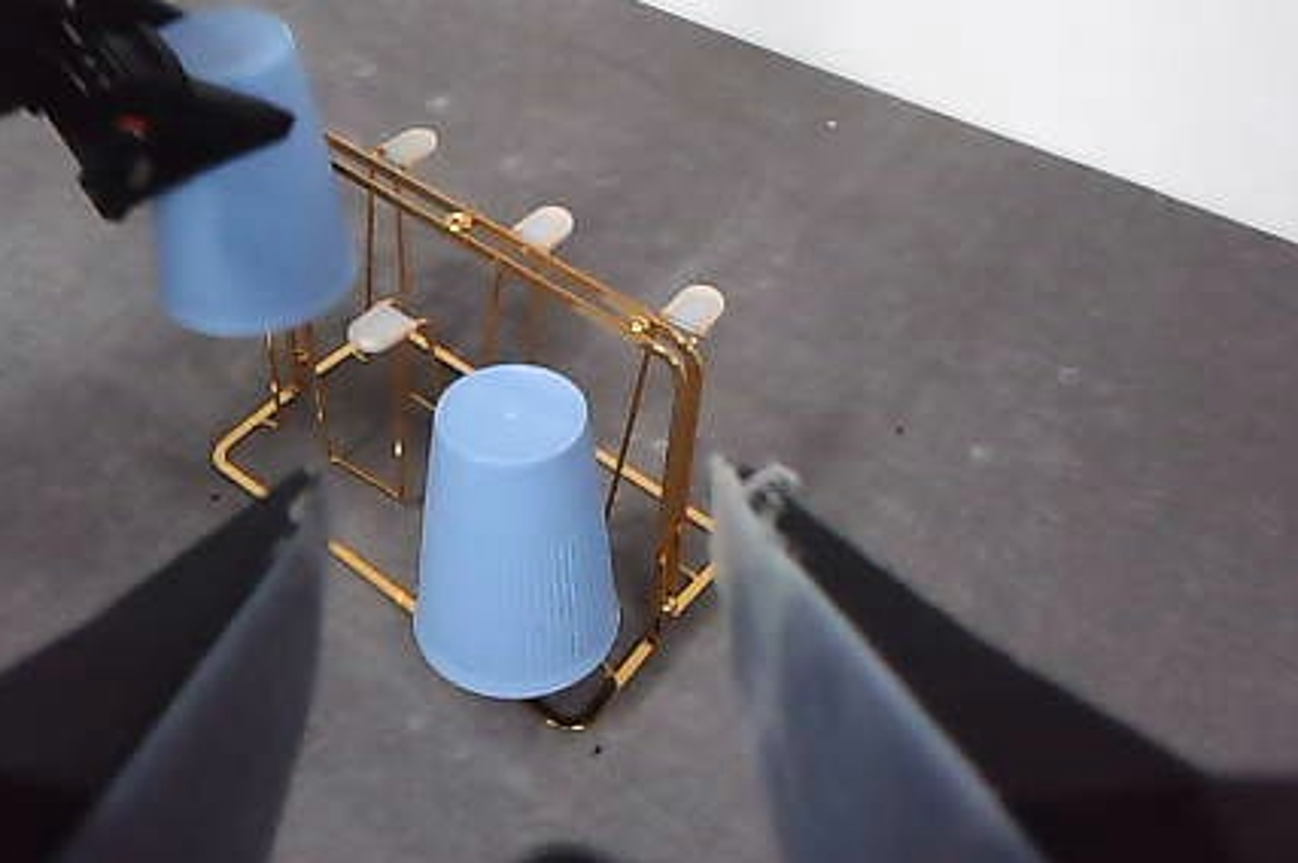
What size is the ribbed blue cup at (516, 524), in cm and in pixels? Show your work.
Actual size ≈ 12.5 cm
Opposite edges: (516, 366), (516, 697)
Apparent size = 697 − 366 = 331 px
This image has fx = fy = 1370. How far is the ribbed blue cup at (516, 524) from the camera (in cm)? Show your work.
Distance = focal length × actual size ÷ apparent size = 1370 × 12.5 ÷ 331 = 51.7 cm
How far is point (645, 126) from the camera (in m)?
0.866
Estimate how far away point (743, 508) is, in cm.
12.3
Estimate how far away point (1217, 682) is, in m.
0.585
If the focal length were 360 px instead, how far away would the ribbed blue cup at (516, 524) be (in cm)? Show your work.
Distance = focal length × actual size ÷ apparent size = 360 × 12.5 ÷ 331 = 13.6 cm
